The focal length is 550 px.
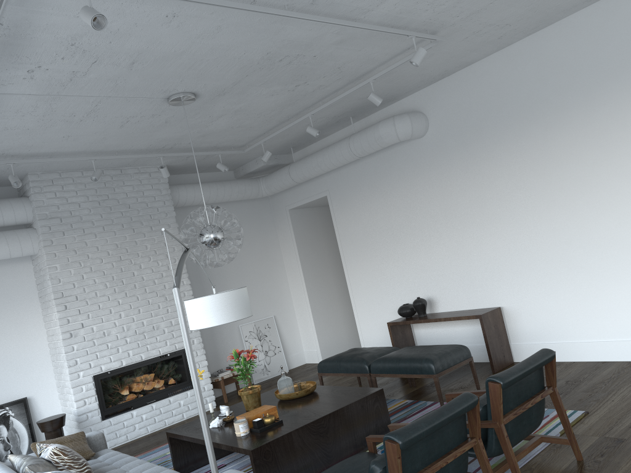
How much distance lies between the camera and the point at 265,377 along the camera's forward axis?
811cm

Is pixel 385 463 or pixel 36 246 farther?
pixel 36 246

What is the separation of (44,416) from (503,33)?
6.41m

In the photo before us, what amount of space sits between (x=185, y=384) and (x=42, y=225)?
252 centimetres

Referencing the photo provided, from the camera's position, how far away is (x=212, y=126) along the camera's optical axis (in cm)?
596

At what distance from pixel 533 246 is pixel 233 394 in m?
4.46

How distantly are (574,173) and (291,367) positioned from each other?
513cm

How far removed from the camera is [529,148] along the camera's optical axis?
549cm

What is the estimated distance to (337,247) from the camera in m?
9.08

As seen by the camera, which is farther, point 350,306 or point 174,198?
point 350,306

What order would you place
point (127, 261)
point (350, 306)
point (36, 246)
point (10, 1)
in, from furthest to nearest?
point (350, 306)
point (127, 261)
point (36, 246)
point (10, 1)

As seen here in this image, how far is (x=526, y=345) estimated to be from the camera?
5793 millimetres

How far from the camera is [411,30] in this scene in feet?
14.9

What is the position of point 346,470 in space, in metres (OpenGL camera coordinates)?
(0.17, -1.34, -3.13)

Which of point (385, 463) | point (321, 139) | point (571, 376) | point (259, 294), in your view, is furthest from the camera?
point (259, 294)

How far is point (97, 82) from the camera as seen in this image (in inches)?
163

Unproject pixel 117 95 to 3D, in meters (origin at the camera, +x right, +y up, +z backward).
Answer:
(-1.63, 1.16, -4.50)

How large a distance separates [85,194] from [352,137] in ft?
10.7

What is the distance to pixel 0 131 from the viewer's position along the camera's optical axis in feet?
15.4

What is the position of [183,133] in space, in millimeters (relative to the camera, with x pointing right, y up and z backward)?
(-1437, 1127, -5969)

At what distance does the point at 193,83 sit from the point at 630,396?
4.27 m

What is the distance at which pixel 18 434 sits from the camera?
6.02 m

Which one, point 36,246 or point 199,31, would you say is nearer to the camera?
point 199,31
